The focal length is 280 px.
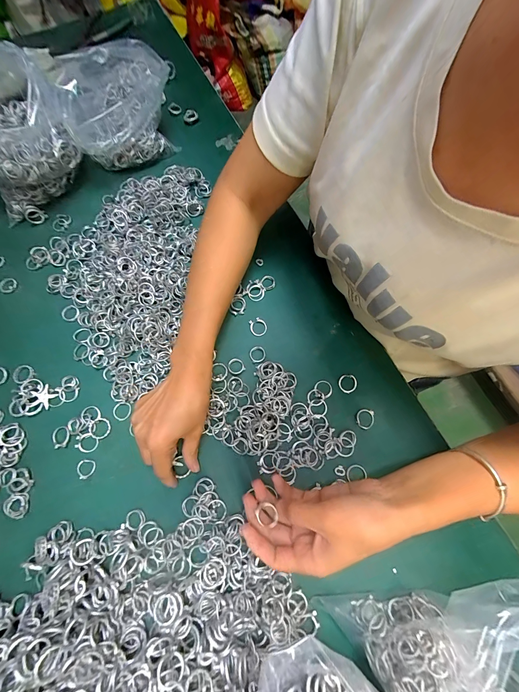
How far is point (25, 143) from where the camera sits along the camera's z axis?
36.9 cm

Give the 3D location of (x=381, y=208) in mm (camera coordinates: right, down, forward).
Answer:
(93, -104, 214)

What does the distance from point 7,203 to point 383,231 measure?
20.70 inches

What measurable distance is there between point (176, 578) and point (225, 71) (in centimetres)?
207.9

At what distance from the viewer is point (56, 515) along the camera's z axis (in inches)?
12.08

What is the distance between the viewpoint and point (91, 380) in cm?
35.5

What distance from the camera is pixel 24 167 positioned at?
38.2cm

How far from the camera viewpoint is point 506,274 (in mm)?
175

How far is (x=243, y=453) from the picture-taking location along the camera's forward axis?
1.053 feet

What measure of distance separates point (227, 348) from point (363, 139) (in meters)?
0.249

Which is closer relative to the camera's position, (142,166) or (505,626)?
(505,626)

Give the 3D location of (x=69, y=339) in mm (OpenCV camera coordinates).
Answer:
(-250, -9, 372)

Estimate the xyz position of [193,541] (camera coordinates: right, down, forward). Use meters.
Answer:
(-0.069, 0.204, 0.295)

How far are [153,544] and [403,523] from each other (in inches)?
9.60

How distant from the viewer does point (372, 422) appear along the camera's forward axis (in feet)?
1.092

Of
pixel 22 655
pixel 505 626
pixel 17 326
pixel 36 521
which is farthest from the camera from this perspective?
pixel 17 326

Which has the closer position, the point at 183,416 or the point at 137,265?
the point at 183,416

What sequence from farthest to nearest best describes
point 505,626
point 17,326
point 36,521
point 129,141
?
point 129,141 → point 17,326 → point 36,521 → point 505,626

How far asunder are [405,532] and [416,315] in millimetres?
168

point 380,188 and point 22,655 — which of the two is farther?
point 22,655

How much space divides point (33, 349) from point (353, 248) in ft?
1.324

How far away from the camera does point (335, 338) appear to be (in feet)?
1.207

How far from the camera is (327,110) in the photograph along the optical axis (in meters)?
0.224
